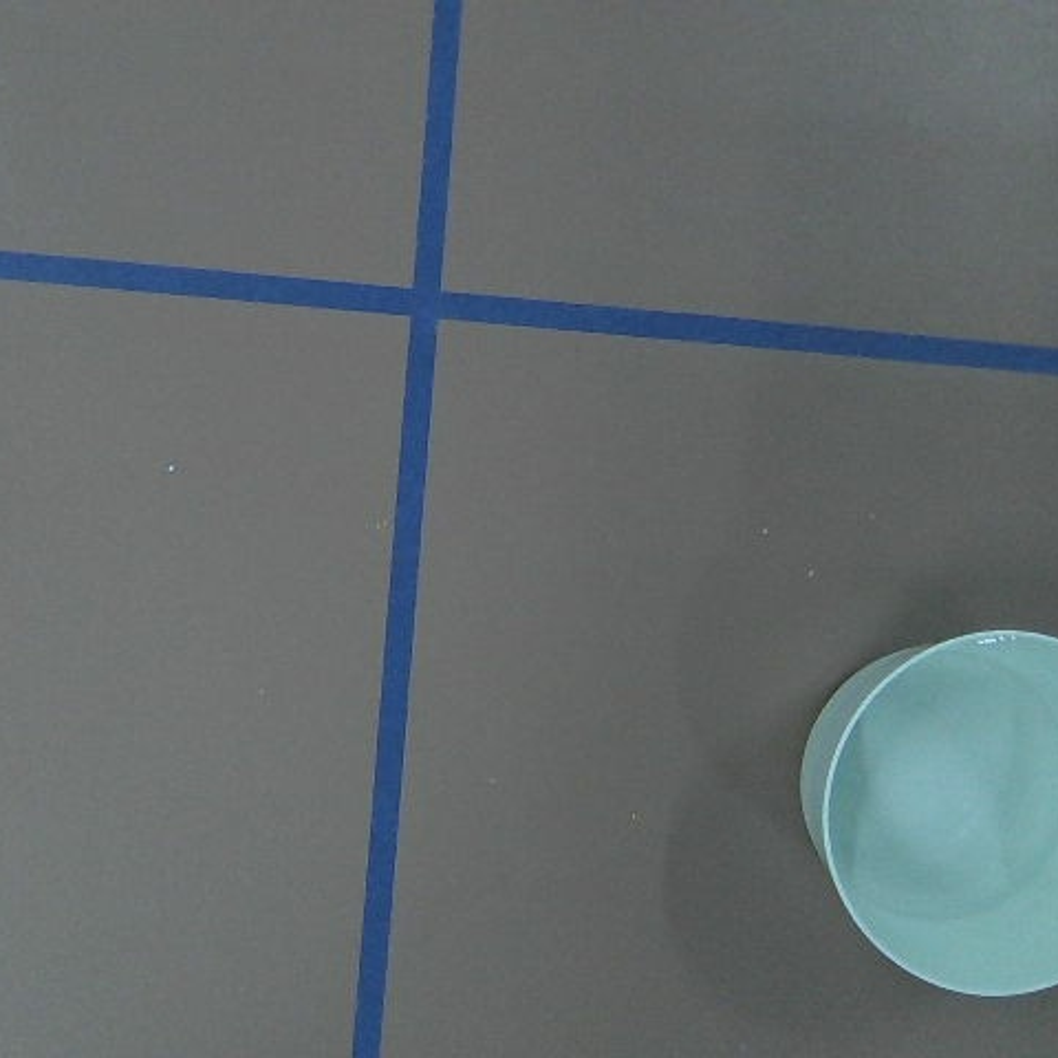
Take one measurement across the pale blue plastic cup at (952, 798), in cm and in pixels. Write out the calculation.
Actual size ≈ 12.1 cm
Endpoints: (952, 640), (952, 988)
Apparent size = 988 - 640 = 348 px
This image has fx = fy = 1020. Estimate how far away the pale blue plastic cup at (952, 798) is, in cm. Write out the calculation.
Depth = focal length · actual size / apparent size = 1020 · 12.1 / 348 = 35.5 cm
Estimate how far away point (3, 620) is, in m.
0.37
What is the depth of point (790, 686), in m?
0.38
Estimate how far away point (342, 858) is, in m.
0.38
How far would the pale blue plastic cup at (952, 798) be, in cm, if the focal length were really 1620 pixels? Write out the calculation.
Depth = focal length · actual size / apparent size = 1620 · 12.1 / 348 = 56.3 cm
